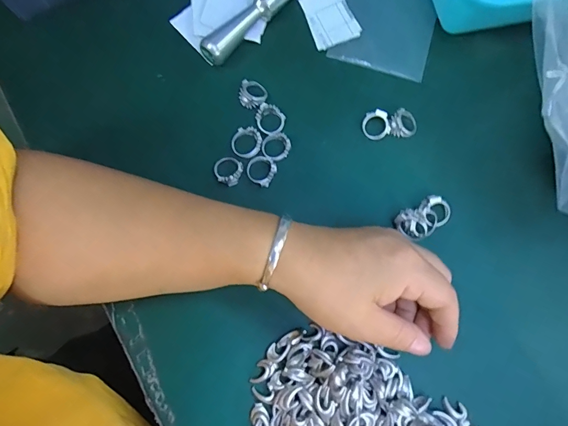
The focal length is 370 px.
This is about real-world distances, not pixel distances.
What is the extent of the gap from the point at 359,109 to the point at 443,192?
0.10 m

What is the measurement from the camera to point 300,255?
8.54 inches

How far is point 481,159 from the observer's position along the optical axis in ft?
0.99

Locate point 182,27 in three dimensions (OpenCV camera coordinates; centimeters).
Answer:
(-8.1, -14.9, 30.0)

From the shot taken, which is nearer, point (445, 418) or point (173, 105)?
point (445, 418)

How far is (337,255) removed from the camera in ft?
0.71

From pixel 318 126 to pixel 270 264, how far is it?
13.4cm

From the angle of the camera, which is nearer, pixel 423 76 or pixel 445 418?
pixel 445 418

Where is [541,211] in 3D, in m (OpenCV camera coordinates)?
(0.202, -0.001, 0.295)

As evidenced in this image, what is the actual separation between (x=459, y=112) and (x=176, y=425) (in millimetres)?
315

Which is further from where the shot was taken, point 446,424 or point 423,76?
point 423,76

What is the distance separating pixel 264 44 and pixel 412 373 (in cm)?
27.7

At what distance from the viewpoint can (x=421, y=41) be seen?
0.31 meters

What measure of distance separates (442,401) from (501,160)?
18.8cm

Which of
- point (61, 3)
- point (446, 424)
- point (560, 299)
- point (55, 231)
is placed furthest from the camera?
point (61, 3)

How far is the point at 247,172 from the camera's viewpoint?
0.937ft

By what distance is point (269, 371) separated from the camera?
25.8cm

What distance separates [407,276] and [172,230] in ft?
0.45

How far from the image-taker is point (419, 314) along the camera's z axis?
0.842 feet

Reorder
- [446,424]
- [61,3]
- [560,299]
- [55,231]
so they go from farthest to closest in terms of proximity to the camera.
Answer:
1. [61,3]
2. [560,299]
3. [446,424]
4. [55,231]

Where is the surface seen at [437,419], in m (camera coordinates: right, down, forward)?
(0.103, 0.139, 0.252)

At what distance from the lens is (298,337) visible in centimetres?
26.0

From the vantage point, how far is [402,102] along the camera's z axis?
307mm
